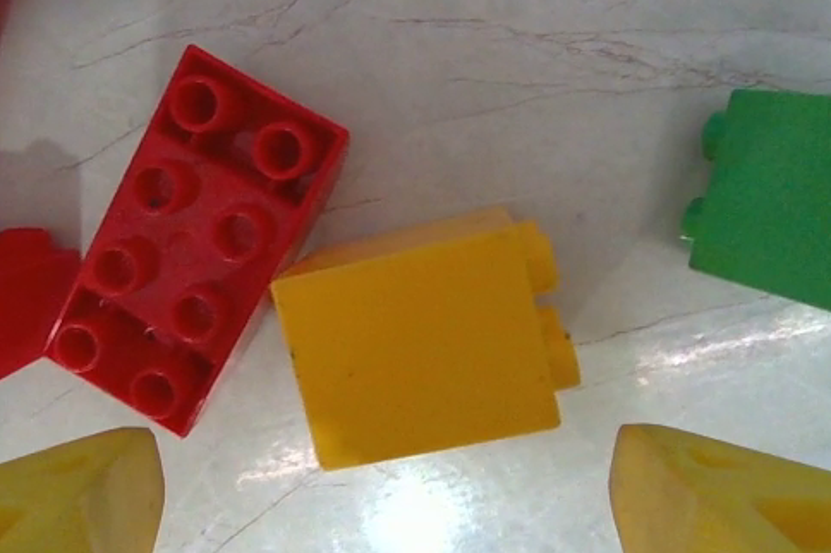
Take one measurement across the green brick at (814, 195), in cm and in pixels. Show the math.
Actual size ≈ 3.2 cm
Edges: (806, 303), (822, 94)
Size in pixels = √((822 - 806)² + (303 - 94)²) = 210 px
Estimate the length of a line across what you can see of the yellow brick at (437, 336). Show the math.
Actual size ≈ 4.3 cm
Edges: (294, 370), (555, 310)
Size in pixels = √((555 - 294)² + (370 - 310)²) = 268 px
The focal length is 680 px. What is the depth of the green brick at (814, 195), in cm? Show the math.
Depth = focal length · actual size / size in pixels = 680 · 3.2 / 210 = 10.4 cm
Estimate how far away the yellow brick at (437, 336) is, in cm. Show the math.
Depth = focal length · actual size / size in pixels = 680 · 4.3 / 268 = 10.9 cm
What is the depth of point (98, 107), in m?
0.137
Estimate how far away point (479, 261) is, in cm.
9.9
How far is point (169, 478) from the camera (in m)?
0.143
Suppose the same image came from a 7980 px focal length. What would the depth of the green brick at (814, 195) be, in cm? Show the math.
Depth = focal length · actual size / size in pixels = 7980 · 3.2 / 210 = 121.6 cm
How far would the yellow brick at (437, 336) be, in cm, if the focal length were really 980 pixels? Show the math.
Depth = focal length · actual size / size in pixels = 980 · 4.3 / 268 = 15.7 cm
